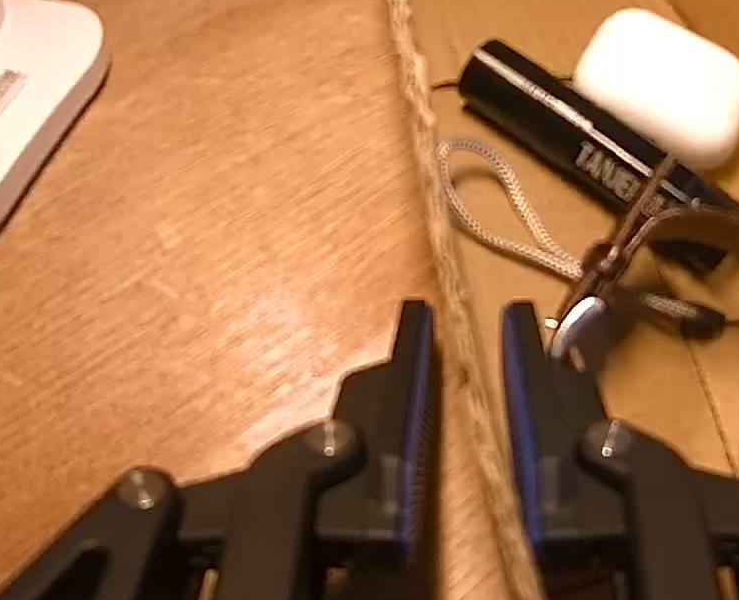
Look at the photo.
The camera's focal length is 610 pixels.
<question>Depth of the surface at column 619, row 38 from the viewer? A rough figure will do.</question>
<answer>15 centimeters</answer>
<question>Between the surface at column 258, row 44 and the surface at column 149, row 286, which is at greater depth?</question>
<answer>the surface at column 258, row 44</answer>
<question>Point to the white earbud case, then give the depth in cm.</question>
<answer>column 666, row 85, 15 centimeters</answer>
